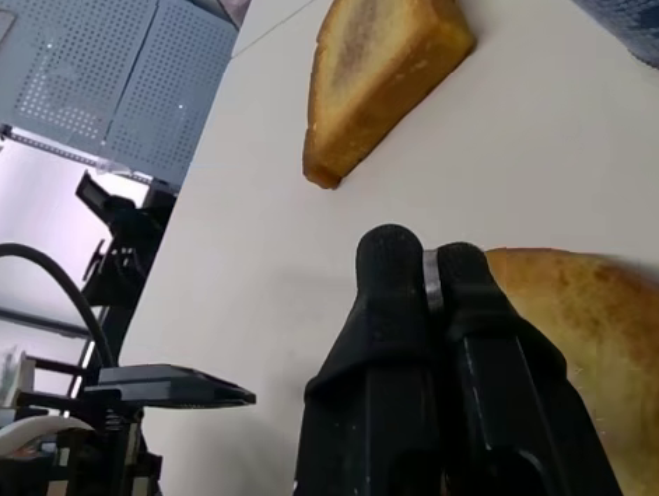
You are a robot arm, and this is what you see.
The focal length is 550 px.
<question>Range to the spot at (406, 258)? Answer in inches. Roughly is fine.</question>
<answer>Around 4in.</answer>
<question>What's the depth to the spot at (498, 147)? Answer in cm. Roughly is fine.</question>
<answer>Depth: 19cm.</answer>
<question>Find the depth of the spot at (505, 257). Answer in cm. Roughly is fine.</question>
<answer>The spot at (505, 257) sits about 14cm away.</answer>
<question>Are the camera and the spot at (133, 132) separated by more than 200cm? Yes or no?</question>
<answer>no</answer>
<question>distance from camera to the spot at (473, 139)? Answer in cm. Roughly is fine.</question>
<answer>20cm or so.</answer>
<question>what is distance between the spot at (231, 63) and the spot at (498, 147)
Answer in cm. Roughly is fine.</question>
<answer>Around 54cm.</answer>
